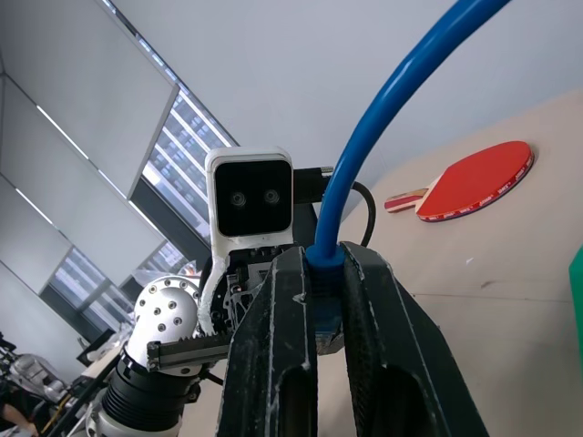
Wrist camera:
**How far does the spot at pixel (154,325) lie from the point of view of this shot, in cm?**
about 25.3cm

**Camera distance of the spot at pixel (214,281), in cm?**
about 19.4cm

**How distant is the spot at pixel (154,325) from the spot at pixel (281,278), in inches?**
about 8.3in

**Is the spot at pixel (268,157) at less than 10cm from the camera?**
no

